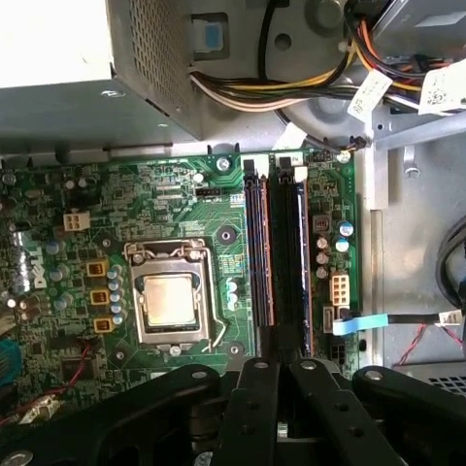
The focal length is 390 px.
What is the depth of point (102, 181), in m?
0.23
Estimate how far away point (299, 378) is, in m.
0.11
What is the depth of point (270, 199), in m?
0.23
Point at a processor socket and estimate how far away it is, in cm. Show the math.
Position in the image: (170, 271)
Opposite edges: (166, 240), (183, 345)
Size in the image = √((183 - 166)² + (345 - 240)²) = 106 px
Physical size ≈ 6.8 cm
Distance = focal length × physical size / size in the image = 390 × 6.8 / 106 = 25.0 cm
